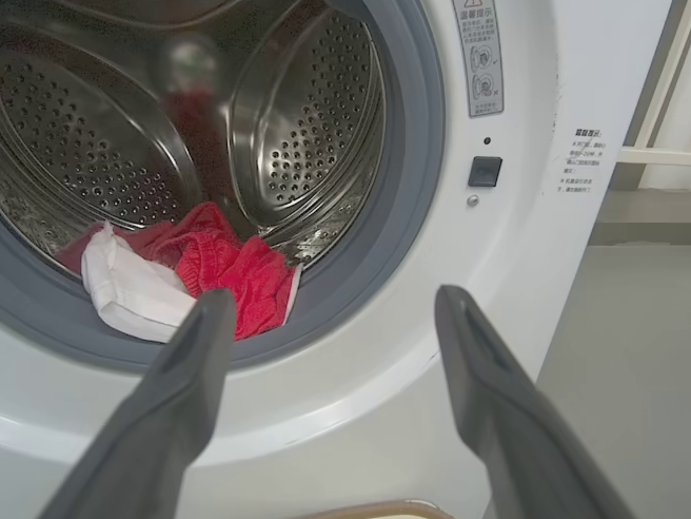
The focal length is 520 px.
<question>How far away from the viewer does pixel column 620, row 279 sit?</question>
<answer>about 119.7 cm</answer>
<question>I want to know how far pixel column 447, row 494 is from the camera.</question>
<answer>about 51.5 cm</answer>
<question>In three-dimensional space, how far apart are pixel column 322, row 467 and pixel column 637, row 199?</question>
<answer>about 140.6 cm</answer>
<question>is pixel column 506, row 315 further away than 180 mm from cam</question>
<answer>yes</answer>
